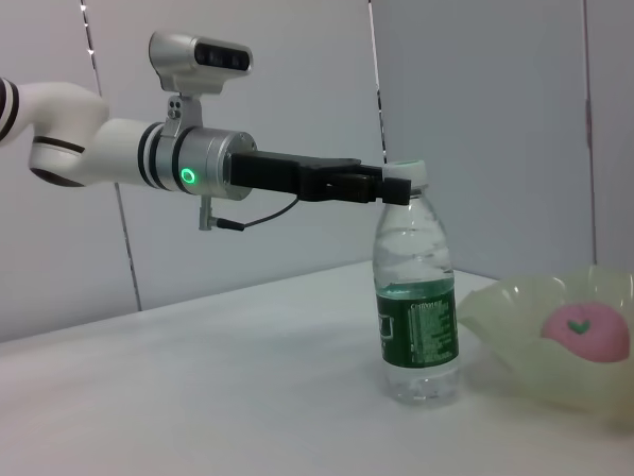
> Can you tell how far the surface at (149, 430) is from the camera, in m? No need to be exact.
It's about 0.51 m away.
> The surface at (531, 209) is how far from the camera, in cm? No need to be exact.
It's roughly 74 cm from the lens.
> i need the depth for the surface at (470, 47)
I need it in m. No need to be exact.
Depth: 0.78 m.
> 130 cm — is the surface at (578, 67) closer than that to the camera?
Yep.
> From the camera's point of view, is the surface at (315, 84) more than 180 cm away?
Nope.
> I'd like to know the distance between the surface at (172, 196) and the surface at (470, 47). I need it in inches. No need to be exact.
roughly 17 in
